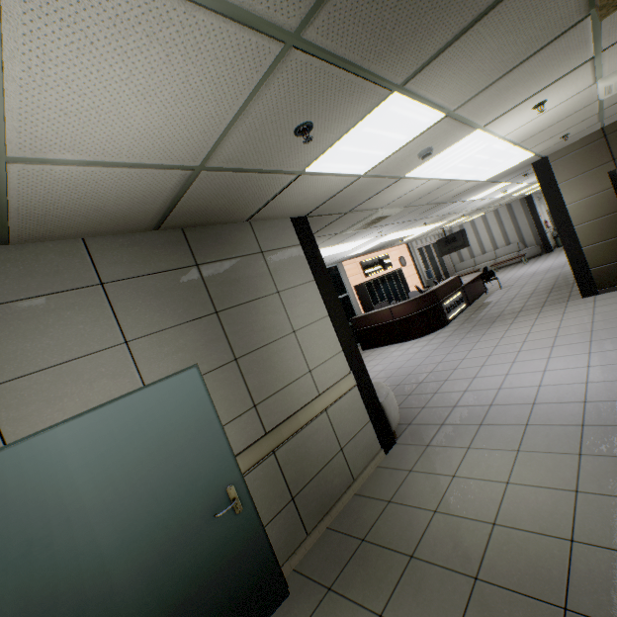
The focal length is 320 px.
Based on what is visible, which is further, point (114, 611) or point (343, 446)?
point (343, 446)

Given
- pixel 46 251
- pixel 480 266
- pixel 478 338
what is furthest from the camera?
pixel 480 266

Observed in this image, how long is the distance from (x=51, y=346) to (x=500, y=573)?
3.42 metres

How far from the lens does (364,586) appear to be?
7.93 ft

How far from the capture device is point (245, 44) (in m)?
1.34

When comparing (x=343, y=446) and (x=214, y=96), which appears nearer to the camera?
(x=214, y=96)

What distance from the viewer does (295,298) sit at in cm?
376

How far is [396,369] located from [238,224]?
542 cm

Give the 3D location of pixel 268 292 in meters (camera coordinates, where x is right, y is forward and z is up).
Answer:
(-0.44, 3.52, 0.18)

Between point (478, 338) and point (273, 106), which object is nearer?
point (273, 106)

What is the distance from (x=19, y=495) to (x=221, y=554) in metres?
1.37

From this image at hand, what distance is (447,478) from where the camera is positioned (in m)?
3.22

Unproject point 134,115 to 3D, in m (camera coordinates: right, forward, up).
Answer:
(-0.80, 1.48, 0.90)

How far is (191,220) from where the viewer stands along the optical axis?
9.50ft

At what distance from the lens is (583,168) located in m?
6.65

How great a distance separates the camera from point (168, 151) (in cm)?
183

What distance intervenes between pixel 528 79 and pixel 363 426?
3882 mm

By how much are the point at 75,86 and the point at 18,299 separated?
1570 millimetres

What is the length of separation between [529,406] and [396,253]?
1286cm

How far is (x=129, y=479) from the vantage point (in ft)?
6.95

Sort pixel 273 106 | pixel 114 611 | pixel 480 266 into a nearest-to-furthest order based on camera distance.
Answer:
pixel 273 106 < pixel 114 611 < pixel 480 266

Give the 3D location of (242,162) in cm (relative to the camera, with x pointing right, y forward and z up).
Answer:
(-47, 227, 104)

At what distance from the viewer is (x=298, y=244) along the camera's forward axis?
4028 mm
